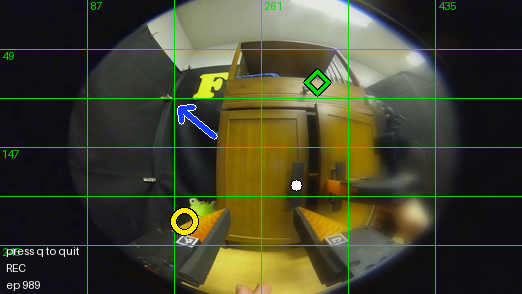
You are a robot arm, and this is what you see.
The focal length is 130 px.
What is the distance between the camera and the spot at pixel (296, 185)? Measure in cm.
32.3 centimeters
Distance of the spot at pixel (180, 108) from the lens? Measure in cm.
85.0 centimeters
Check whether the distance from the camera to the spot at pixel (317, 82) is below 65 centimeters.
Yep
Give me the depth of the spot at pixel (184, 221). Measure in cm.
76.3 centimeters
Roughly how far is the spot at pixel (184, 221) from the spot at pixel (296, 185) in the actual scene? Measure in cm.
99.4 centimeters
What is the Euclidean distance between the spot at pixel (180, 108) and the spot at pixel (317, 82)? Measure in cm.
96.8 centimeters
